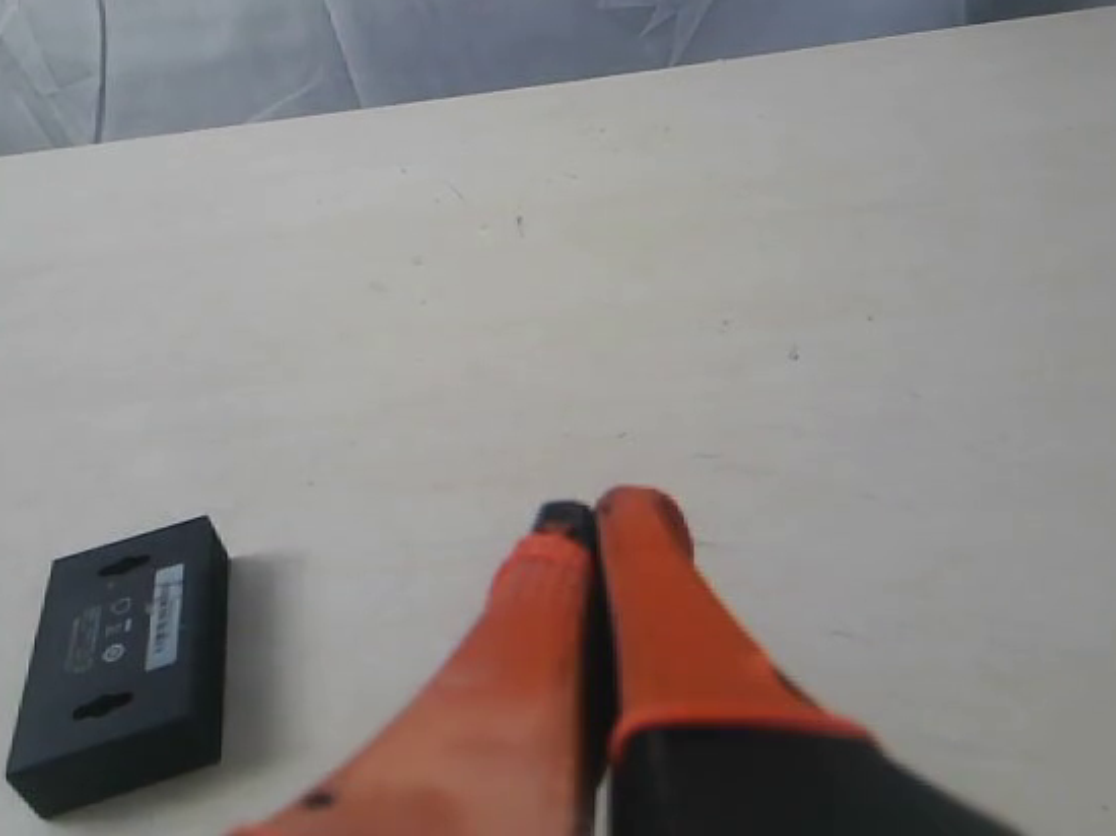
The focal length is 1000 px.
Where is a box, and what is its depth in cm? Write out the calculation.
Pixel: (120, 664)
Opposite edges: (29, 664), (223, 671)
Size in the image = sqrt((223 - 29)^2 + (671 - 664)^2) = 194 px
Actual size ≈ 5.8 cm
Depth = focal length * actual size / size in the image = 1000 * 5.8 / 194 = 29.9 cm
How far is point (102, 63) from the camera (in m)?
0.814
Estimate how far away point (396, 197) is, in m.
0.572
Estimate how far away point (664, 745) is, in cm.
6.9
